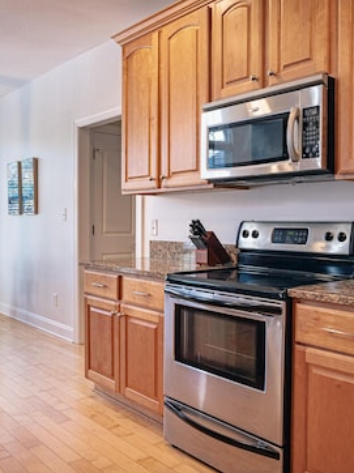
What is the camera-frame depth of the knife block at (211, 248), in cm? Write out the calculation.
Edge pixels: (195, 260), (233, 260)
Actual size parallel to the image plane ≈ 22.0 cm
Size in pixels = 233 − 195 = 38 px
Focal length ≈ 500 px
Depth = focal length × actual size ÷ size in pixels = 500 × 22.0 ÷ 38 = 289.5 cm
